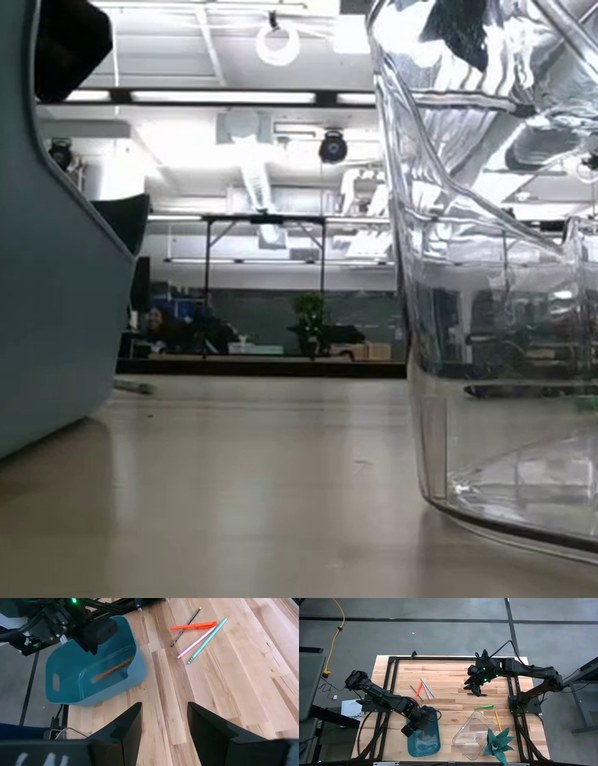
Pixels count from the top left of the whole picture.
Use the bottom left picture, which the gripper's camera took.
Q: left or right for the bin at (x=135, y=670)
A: My answer: left.
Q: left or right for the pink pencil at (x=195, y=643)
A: My answer: right.
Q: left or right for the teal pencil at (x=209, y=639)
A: My answer: right.
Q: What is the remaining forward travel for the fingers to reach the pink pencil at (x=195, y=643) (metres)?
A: 0.362 m forward.
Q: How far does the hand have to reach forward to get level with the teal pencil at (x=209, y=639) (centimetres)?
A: The teal pencil at (x=209, y=639) is 35.8 cm ahead.
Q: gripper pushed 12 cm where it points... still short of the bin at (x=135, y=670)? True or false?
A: true
